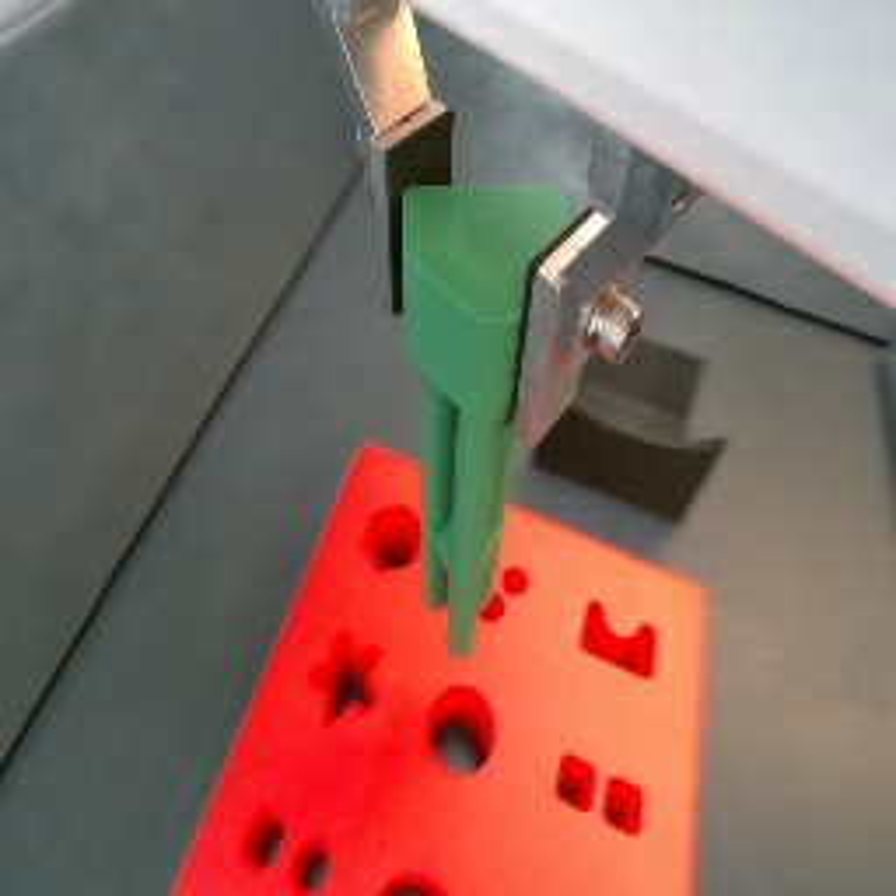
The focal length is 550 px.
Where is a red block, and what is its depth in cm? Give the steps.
Pixel: (575, 705)
Endpoints: (271, 668), (690, 844)
Size in pixels = √((690 - 271)² + (844 - 668)²) = 454 px
Physical size ≈ 22.6 cm
Depth = focal length × physical size / size in pixels = 550 × 22.6 / 454 = 27.4 cm
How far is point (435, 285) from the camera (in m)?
0.12
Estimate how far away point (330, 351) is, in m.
0.47
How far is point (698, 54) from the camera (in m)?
0.06
